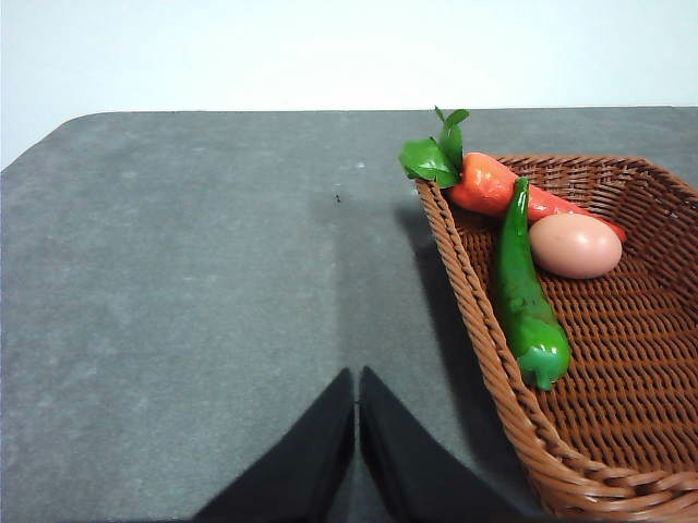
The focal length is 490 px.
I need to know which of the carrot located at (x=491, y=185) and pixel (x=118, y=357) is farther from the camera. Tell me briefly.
I'd go with the carrot located at (x=491, y=185).
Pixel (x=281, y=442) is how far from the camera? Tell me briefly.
Looks like 86 mm.
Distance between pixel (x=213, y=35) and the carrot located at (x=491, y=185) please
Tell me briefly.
Roughly 471 mm in a straight line.
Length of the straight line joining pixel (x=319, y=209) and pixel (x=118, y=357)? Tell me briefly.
They're about 222 mm apart.
